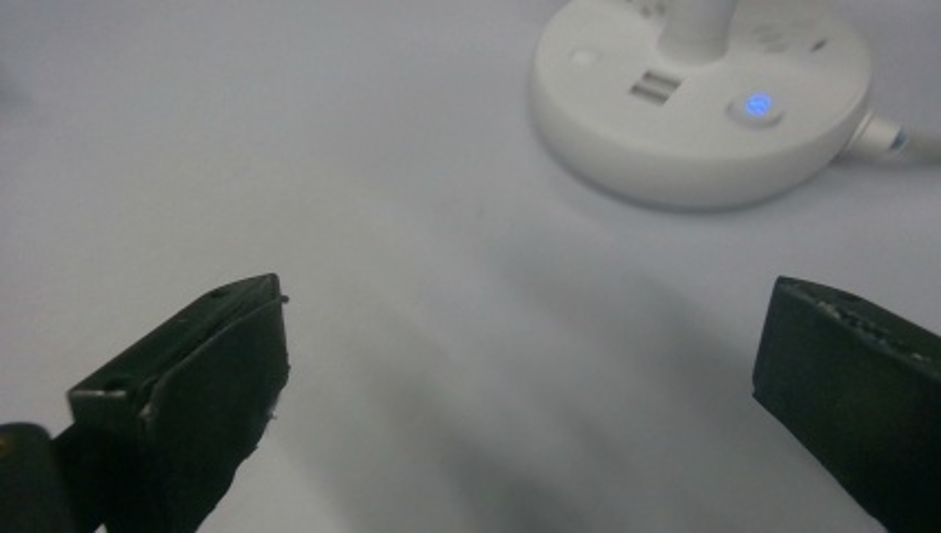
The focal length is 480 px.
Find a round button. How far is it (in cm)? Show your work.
Pixel: (755, 112)
Edges: (729, 109), (782, 109)
Size in pixels = 782 - 729 = 53 px
True size: about 1.6 cm
Distance from the camera = focal length * true size / size in pixels = 480 * 1.6 / 53 = 14.5 cm
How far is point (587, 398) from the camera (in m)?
0.140
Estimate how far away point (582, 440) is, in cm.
13.4
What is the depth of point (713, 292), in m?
0.154
